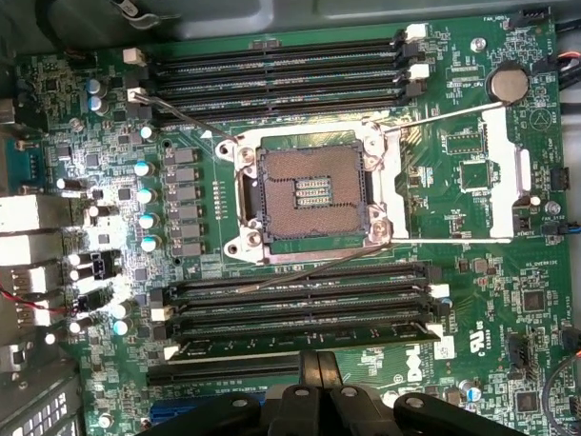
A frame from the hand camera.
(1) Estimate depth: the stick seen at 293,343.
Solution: 19.8 cm.
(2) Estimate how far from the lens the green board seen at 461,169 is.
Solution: 21.2 cm.
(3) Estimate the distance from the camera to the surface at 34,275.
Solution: 19.9 cm.
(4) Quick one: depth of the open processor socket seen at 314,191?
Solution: 21.2 cm.
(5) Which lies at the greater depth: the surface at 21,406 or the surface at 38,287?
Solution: The surface at 38,287.
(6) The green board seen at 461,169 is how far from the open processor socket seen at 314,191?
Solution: 8.4 cm.
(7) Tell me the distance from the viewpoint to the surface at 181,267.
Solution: 21.4 cm.
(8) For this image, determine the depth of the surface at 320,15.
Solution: 20.0 cm.
